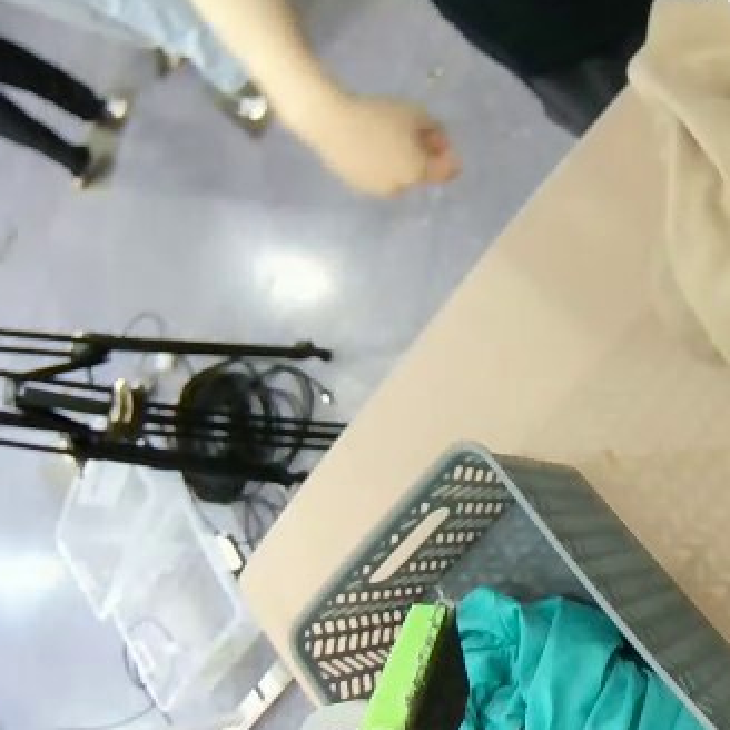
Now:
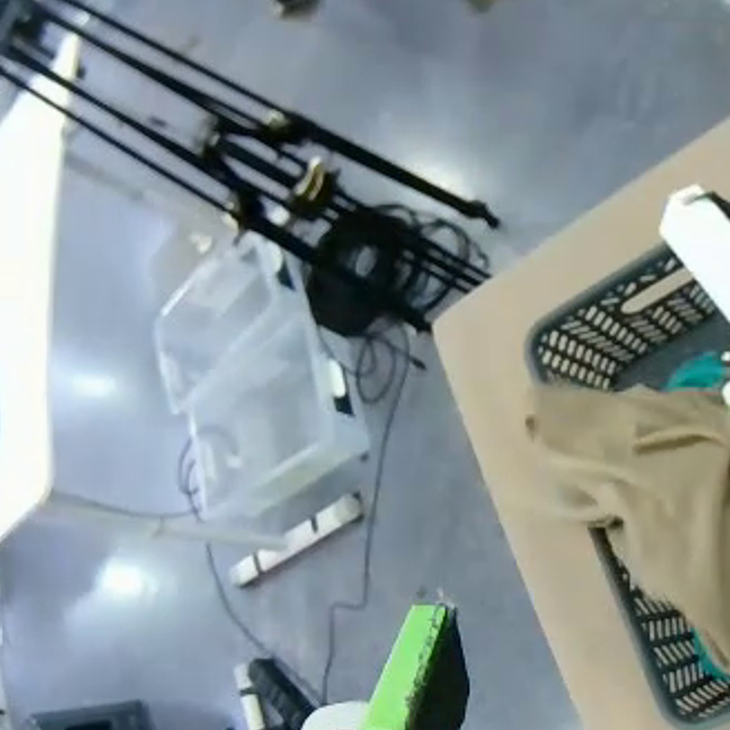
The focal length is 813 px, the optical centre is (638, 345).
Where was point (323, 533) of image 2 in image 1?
[270, 699]
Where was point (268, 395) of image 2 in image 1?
[178, 576]
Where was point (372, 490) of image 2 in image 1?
hidden
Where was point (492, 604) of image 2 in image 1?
hidden
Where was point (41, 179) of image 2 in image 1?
out of view
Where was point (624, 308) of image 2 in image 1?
[373, 578]
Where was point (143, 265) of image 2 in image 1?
[31, 473]
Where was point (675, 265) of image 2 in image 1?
[400, 536]
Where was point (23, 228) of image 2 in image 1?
out of view
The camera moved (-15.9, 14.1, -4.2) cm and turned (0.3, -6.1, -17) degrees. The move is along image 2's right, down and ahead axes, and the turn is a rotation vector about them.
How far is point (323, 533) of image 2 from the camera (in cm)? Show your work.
Same point in image 1: (270, 699)
Lens distortion: too large to triangulate
Estimated depth ≈ 183.3 cm
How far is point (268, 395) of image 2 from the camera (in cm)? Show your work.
Same point in image 1: (178, 576)
Lens distortion: too large to triangulate
Estimated depth ≈ 202.2 cm
